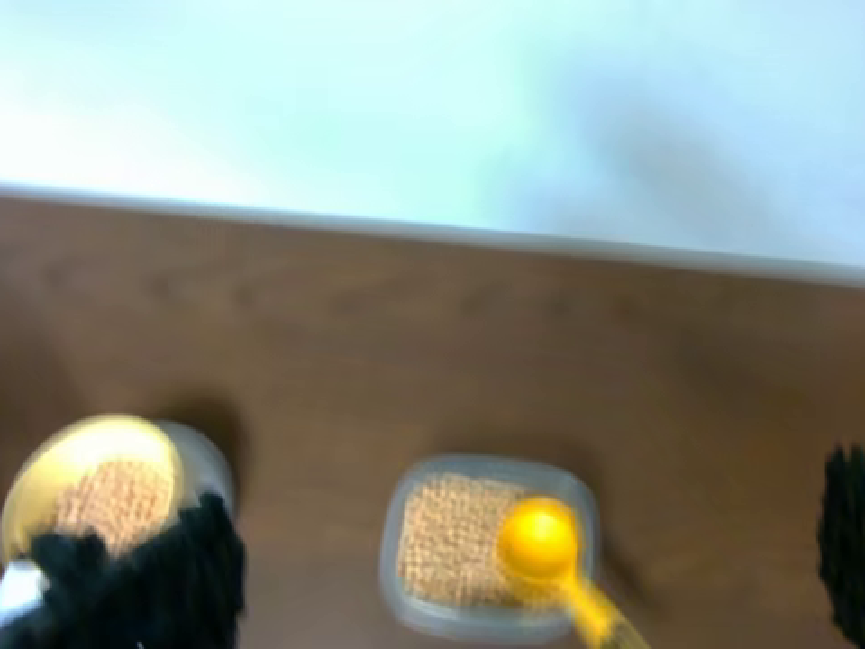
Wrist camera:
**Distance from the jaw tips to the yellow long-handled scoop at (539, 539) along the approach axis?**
11.1 inches along the approach axis.

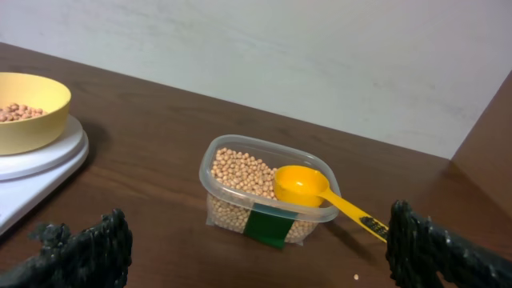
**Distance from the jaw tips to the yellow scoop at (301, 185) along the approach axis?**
7.7 inches along the approach axis.

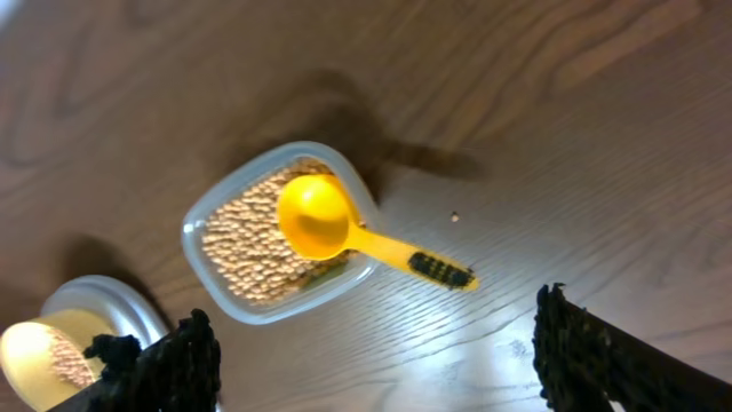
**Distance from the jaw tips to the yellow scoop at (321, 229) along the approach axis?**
7.4 inches along the approach axis.

